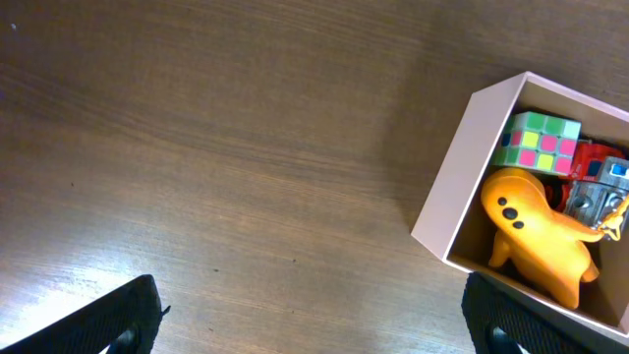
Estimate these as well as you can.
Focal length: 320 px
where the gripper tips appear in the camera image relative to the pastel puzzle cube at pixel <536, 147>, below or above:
below
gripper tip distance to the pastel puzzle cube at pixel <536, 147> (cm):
33
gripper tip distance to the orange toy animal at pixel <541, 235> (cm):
32
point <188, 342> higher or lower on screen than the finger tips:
lower
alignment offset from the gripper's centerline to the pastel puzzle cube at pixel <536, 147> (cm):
23 right and 4 down
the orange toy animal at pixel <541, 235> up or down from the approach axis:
down
